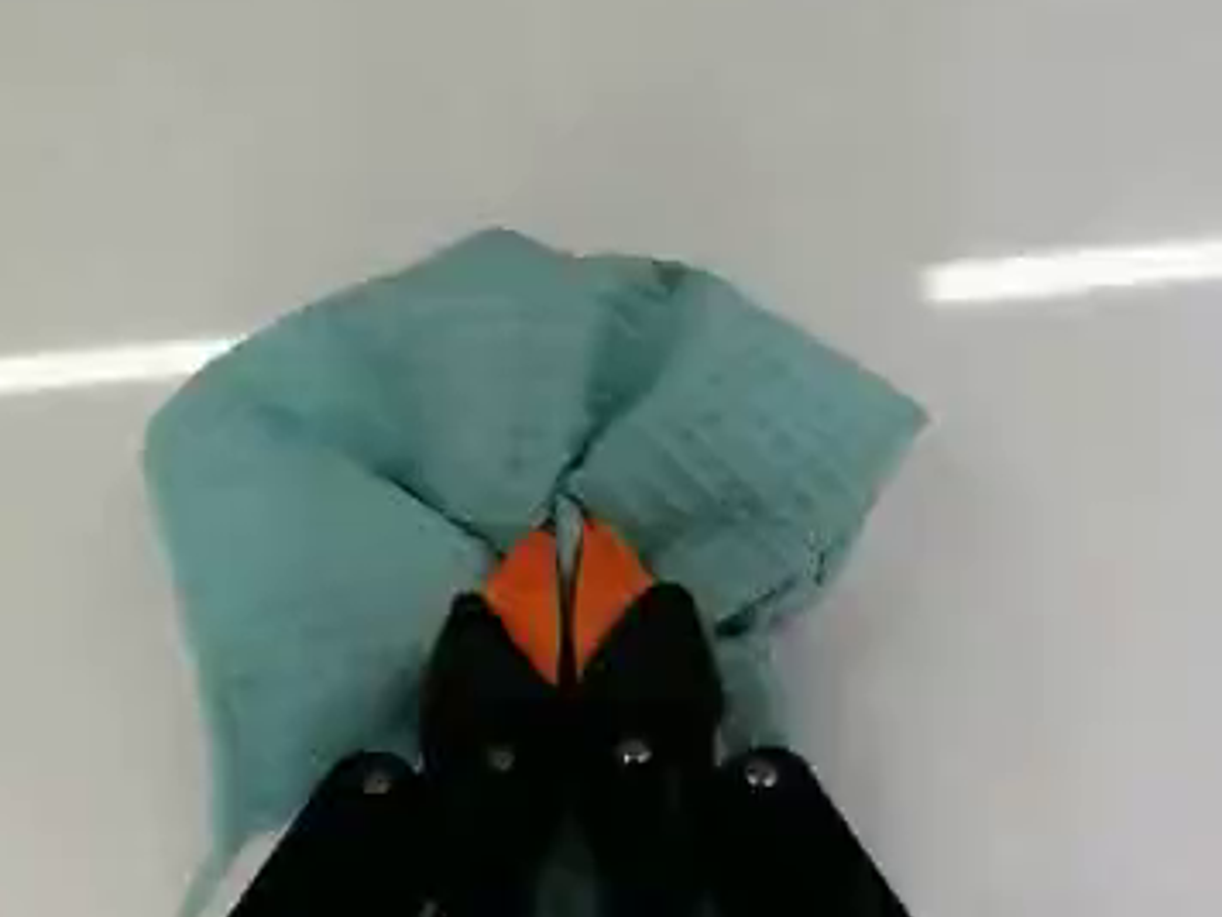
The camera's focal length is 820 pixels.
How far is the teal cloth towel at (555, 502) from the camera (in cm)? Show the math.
Actual size: about 16.9 cm
Edges: (181, 590), (923, 416)
Apparent size = sqrt((923 - 181)^2 + (590 - 416)^2) = 762 px
Depth = focal length * actual size / apparent size = 820 * 16.9 / 762 = 18.2 cm
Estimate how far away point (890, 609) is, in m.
0.202
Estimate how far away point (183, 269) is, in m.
0.247
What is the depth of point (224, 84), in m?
0.264
